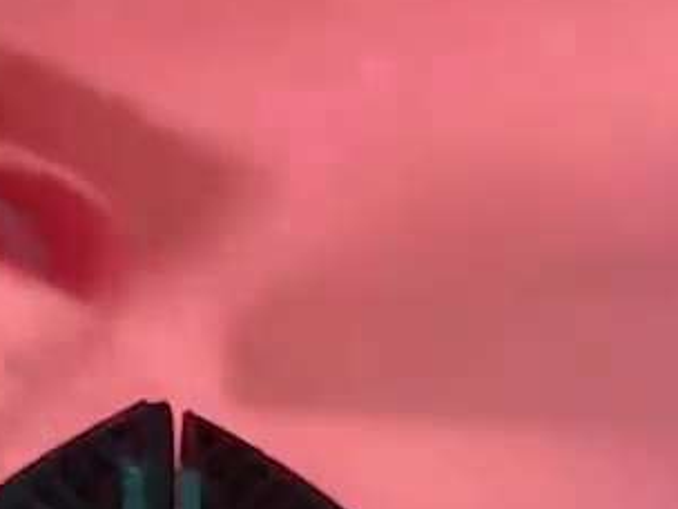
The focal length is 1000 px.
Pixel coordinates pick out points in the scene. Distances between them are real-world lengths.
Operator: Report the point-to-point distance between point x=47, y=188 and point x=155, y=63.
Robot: 28 millimetres
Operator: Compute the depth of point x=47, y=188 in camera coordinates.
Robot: 142 millimetres
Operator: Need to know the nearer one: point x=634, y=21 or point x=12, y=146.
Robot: point x=634, y=21
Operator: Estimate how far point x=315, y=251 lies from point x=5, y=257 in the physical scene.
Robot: 47 millimetres
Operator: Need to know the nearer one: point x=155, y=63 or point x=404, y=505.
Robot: point x=155, y=63
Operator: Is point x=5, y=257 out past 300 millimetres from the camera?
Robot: no
